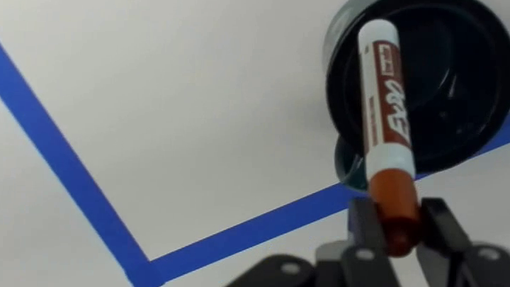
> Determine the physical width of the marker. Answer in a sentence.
Width-wise, the marker comes in at 0.018 meters.
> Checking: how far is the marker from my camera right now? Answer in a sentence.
The camera depth at the marker is 0.214 meters.
